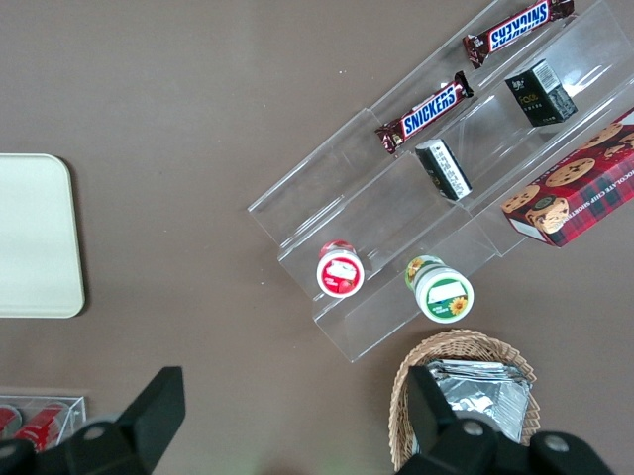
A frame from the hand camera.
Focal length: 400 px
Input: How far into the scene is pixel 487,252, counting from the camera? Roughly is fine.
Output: 50 cm
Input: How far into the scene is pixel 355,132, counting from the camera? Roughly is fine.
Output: 56 cm
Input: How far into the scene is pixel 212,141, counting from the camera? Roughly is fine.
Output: 56 cm
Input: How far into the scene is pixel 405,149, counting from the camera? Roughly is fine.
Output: 54 cm
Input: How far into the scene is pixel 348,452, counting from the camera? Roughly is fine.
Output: 66 cm
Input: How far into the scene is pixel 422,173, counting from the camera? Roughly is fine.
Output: 58 cm
